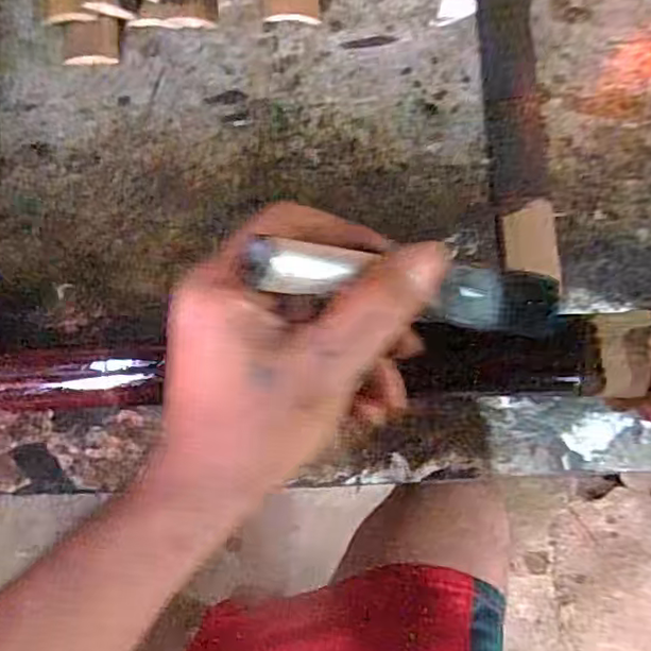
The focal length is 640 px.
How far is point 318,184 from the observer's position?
0.491 meters

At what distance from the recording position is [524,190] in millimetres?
526

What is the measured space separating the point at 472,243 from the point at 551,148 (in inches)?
4.07

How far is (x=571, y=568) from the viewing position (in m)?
0.975

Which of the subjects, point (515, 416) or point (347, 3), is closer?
point (515, 416)

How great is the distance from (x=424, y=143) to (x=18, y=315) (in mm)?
327

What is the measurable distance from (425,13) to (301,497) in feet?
2.027

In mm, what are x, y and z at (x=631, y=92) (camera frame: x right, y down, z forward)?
(227, -175, 571)

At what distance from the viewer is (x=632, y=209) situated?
1.764 feet

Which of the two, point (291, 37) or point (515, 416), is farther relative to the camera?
point (291, 37)

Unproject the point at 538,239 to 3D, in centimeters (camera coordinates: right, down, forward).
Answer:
(14.8, -5.8, 51.3)

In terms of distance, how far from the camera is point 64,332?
1.379 ft

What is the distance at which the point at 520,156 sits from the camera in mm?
535

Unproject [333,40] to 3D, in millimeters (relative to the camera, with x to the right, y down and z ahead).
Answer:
(-2, -217, 536)

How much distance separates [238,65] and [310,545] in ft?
2.109

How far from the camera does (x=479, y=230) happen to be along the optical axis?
0.510m

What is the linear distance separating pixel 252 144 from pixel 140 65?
105 millimetres

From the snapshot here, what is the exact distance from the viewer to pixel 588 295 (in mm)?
511

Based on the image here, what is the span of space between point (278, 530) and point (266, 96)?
60.2 centimetres

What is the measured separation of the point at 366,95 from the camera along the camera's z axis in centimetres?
52.4
